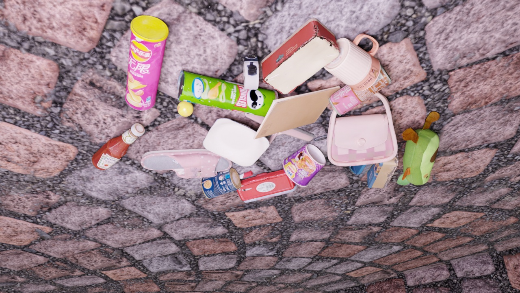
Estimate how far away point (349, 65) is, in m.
0.791
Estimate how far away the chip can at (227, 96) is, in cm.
88.9
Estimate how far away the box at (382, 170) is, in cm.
121.8
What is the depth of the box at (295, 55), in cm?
81.8
